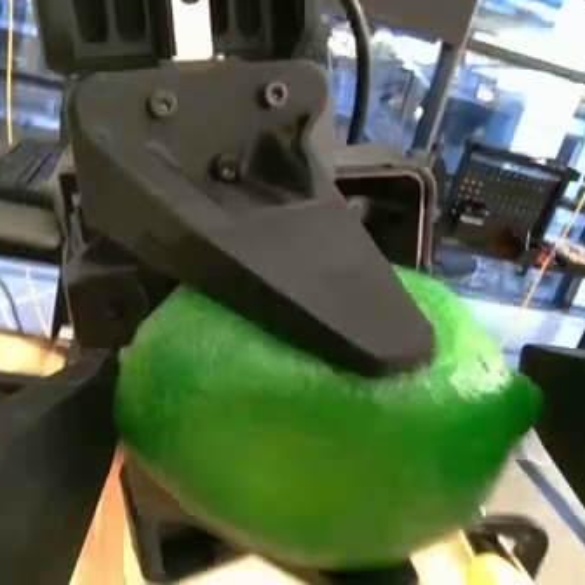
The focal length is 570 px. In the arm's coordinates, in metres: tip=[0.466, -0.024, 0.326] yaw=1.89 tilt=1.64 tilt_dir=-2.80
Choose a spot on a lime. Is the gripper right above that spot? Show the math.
Lime: pixel (314, 413)
Going straight down, the gripper lands at: (328, 367)
Error right in the image: about -0.007 m
Error up in the image: about -0.026 m
Image right, in the arm's axes = (cos(yaw), sin(yaw)) = (cos(1.89), sin(1.89)) = (-0.314, 0.949)
Image up, in the arm's axes = (-sin(yaw), cos(yaw)) = (-0.949, -0.314)
Move = error right * image right + error up * image up = -0.007 * (-0.314, 0.949) + (-0.026) * (-0.949, -0.314) = (0.027, 0.002) m
Goal = tip + move = (0.466, -0.024) + (0.027, 0.002) = (0.493, -0.022) m
Distance to move = sqrt(0.027^2 + 0.002^2) = 0.027 m
Lined up (within 0.02 m)? 0.027 >= 0.02, so no
